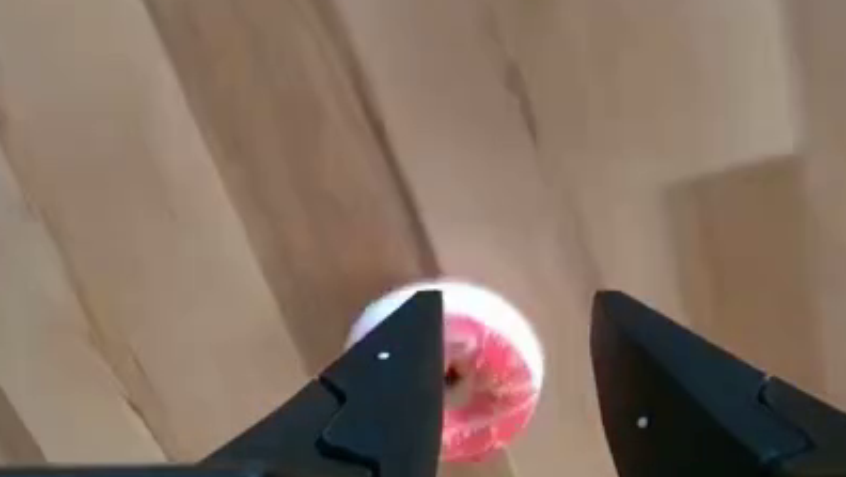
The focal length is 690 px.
**Question:** Is the separation between the pink donut and the tool tip below 50 millimeters? Answer yes or no.
**Answer:** No

